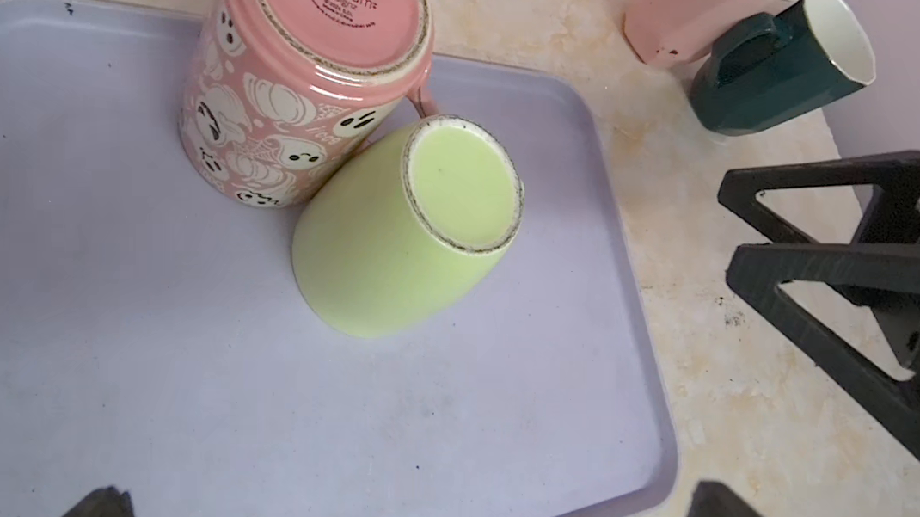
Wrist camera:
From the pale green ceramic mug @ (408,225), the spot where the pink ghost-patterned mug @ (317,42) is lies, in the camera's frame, 3 centimetres left, 6 centimetres up and 1 centimetre back.
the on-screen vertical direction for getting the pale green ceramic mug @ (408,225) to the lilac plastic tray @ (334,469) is down
